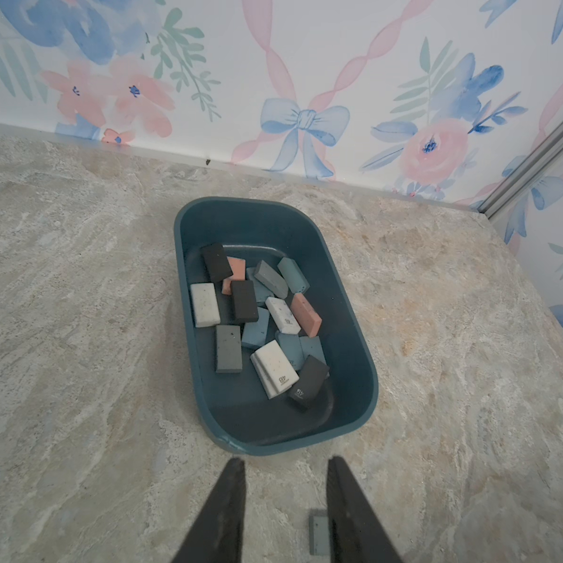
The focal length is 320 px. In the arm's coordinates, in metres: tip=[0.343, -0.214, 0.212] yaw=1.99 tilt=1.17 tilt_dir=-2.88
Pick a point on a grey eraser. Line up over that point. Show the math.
Grey eraser: pixel (229, 361)
Spot straight below the gripper: (198, 523)
Offset right in the image ≈ 0.007 m
Offset up in the image ≈ 0.118 m
Image right, in the arm's axes = (cos(yaw), sin(yaw)) = (cos(1.99), sin(1.99)) = (-0.407, 0.913)
Image up, in the arm's axes = (-sin(yaw), cos(yaw)) = (-0.913, -0.407)
Move = offset right · image right + offset up · image up = 0.007 · (-0.407, 0.913) + 0.118 · (-0.913, -0.407) = (-0.111, -0.042) m
Target = tip + move = (0.343, -0.214) + (-0.111, -0.042) = (0.232, -0.256) m
Length of the move = √((-0.111)² + (-0.042)²) = 0.119 m
Lined up to begin with (within 0.02 m)? 0.119 ≥ 0.02, so no
